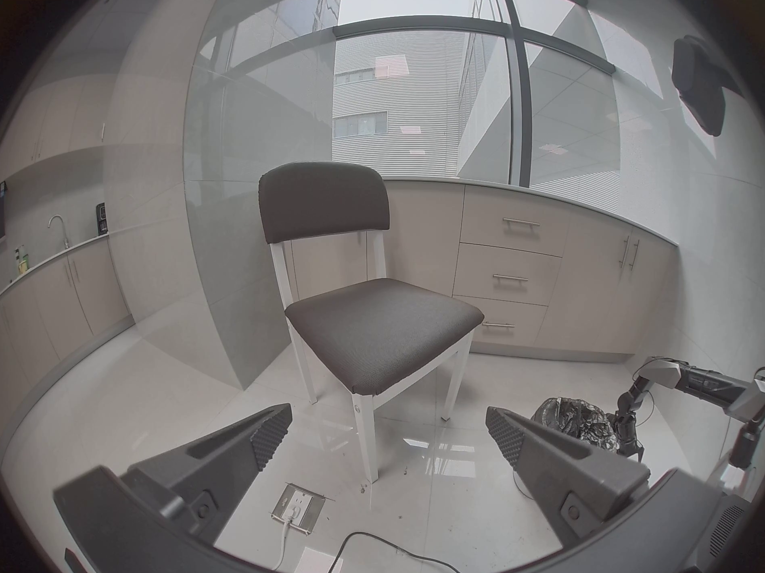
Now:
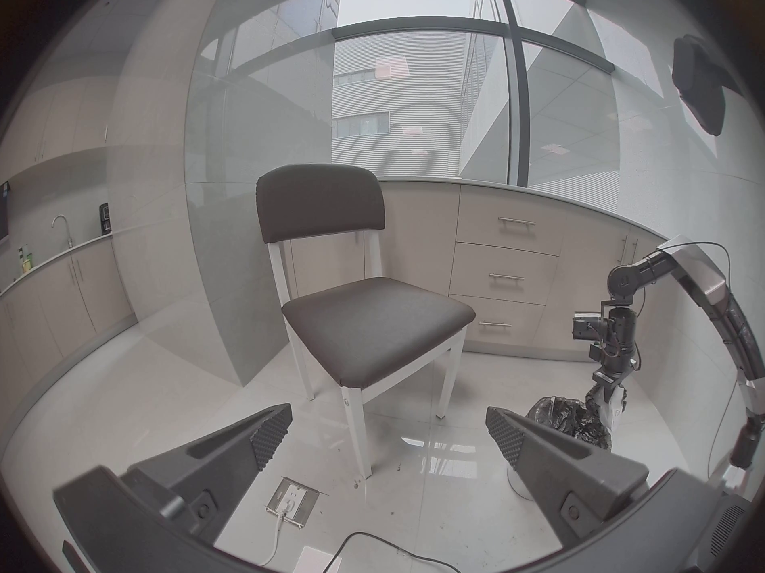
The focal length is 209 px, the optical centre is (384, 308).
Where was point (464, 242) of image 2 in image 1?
[468, 242]
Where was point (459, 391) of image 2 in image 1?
[463, 393]
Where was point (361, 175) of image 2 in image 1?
[366, 173]
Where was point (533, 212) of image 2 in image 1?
[536, 213]
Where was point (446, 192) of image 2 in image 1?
[450, 192]
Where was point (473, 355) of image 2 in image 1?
[476, 356]
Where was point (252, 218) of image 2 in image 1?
[252, 218]
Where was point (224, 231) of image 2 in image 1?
[224, 231]
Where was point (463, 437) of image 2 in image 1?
[468, 439]
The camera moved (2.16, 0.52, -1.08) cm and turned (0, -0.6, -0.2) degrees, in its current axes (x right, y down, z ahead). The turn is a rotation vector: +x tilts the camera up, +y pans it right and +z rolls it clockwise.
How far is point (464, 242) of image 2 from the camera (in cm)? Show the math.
Match in image 1: (468, 242)
Lens distortion: small
Corrected for the turn = (468, 242) rotated by (0, 0.6, 0.2) degrees = (471, 242)
Shift in x = 471 - 464 = 7 px, too small to triangulate
Estimated depth ≈ 77.2 cm
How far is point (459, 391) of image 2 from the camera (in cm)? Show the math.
Match in image 1: (463, 393)
Lens distortion: small
Corrected for the turn = (463, 393) rotated by (0, 0.6, 0.2) degrees = (465, 394)
Shift in x = 465 - 459 = 6 px, too small to triangulate
Estimated depth ≈ 81.0 cm
